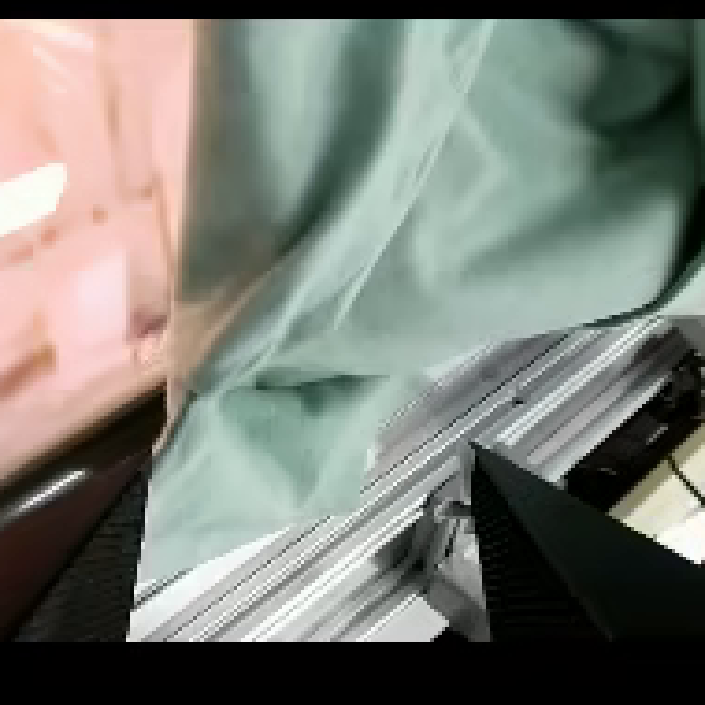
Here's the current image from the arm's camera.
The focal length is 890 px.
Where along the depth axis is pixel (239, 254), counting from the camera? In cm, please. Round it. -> 20
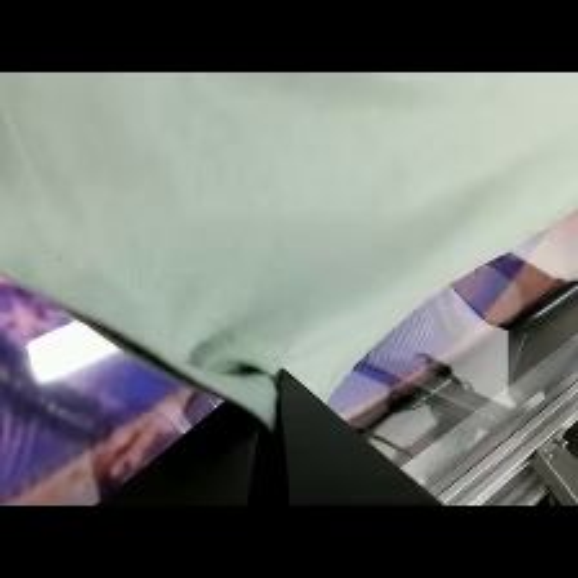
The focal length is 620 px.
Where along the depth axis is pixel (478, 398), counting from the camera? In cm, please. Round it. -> 45
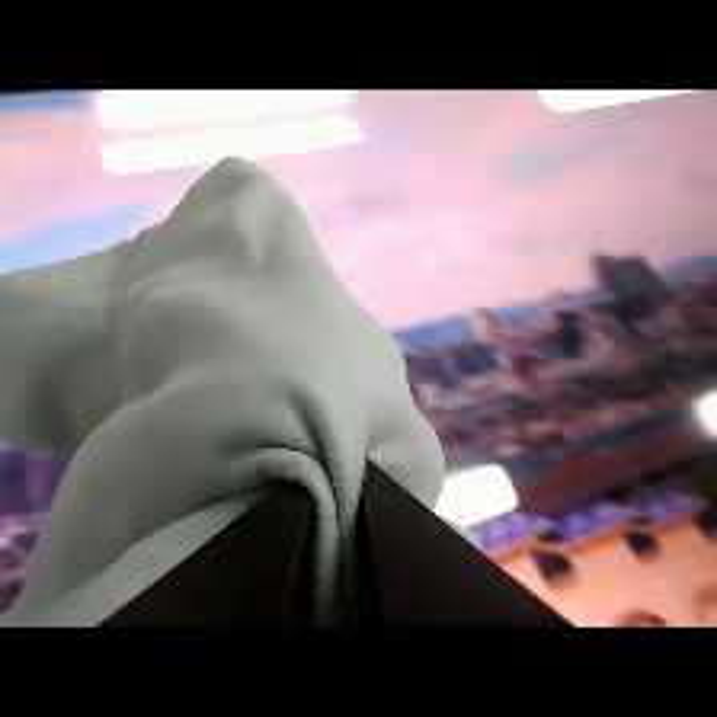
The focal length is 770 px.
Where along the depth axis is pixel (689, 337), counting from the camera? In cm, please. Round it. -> 76
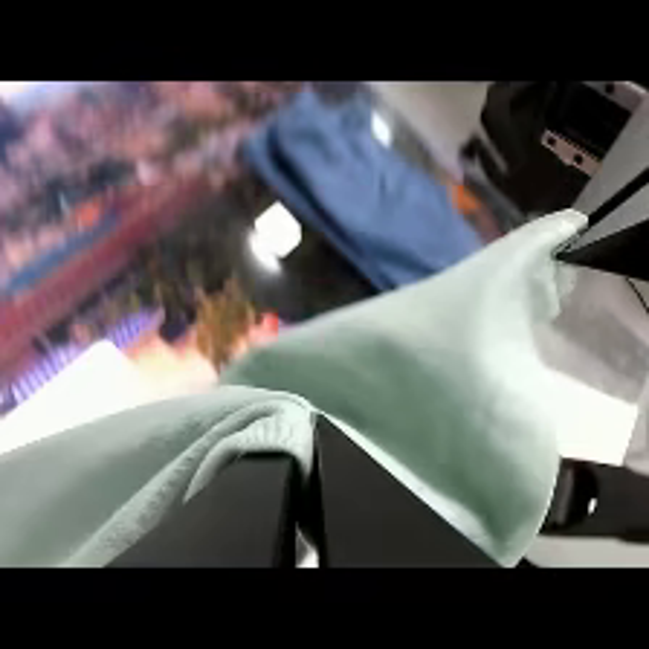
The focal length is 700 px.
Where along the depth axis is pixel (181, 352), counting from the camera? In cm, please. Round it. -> 75
